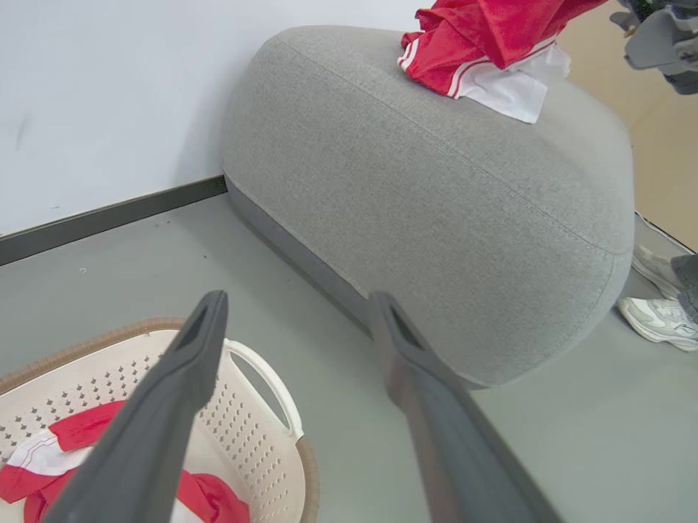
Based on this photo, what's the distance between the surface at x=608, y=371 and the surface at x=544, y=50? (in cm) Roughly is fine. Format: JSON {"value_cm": 73}
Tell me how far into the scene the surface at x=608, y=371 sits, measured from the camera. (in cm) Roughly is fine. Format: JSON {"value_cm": 84}
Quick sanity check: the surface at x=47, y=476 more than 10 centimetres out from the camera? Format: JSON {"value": true}
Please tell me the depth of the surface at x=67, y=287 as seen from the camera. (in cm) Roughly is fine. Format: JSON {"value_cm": 46}
